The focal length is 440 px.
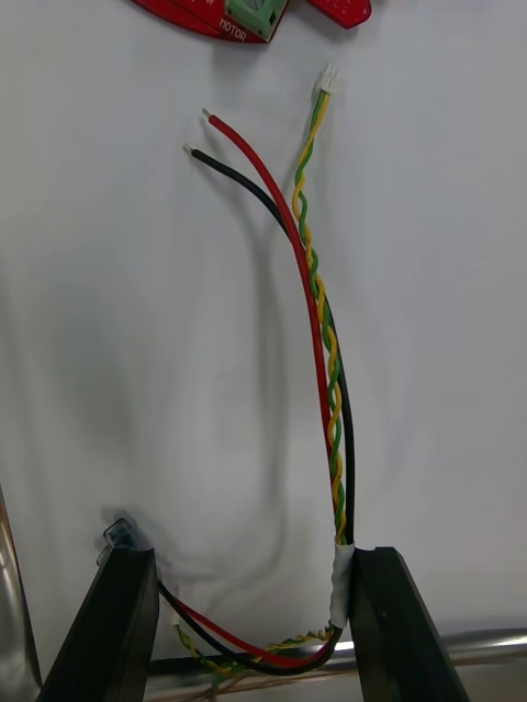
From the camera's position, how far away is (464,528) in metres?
0.148

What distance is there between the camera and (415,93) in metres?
0.101

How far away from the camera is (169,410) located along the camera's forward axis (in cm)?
12.2

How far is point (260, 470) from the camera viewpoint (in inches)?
5.17

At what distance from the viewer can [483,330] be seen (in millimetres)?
124

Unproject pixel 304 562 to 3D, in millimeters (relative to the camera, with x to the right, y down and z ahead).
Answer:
(17, 71, 145)

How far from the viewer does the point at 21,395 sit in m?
0.115

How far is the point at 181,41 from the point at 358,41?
39 millimetres

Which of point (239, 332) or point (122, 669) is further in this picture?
point (239, 332)

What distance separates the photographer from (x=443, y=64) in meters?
0.100

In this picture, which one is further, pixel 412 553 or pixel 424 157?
pixel 412 553

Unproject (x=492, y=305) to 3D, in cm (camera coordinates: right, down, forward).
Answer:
(6.7, -1.3, 12.1)

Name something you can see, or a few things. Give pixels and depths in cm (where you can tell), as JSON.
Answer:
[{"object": "white tape wrap", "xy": [343, 582]}, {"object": "metal tray", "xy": [13, 614]}, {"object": "red circuit board", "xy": [209, 21], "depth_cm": 9.0}, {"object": "white plug", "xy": [326, 81], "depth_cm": 9.8}]

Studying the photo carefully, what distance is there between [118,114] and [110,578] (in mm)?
101

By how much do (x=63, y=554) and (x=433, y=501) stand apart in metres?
0.120

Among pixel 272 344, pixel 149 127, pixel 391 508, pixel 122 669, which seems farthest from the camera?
pixel 391 508

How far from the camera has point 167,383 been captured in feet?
0.389

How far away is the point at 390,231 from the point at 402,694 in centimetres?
9.6
